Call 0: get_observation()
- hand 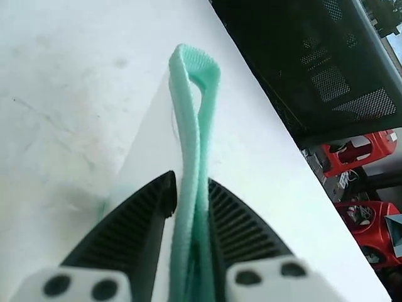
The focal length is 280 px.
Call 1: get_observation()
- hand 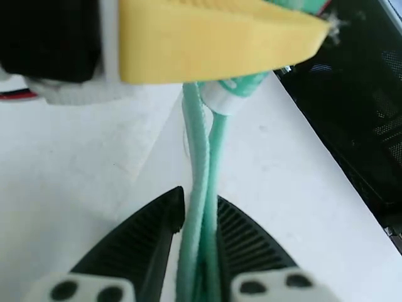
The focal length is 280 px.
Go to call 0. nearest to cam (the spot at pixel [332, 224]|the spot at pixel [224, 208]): The spot at pixel [224, 208]
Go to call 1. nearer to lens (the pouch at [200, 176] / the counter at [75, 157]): The pouch
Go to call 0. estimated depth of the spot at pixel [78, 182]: 276 millimetres
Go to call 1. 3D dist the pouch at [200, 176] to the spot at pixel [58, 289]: 61 millimetres
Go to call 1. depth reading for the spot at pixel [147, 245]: 97 millimetres
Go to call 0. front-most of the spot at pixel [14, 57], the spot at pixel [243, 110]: The spot at pixel [14, 57]
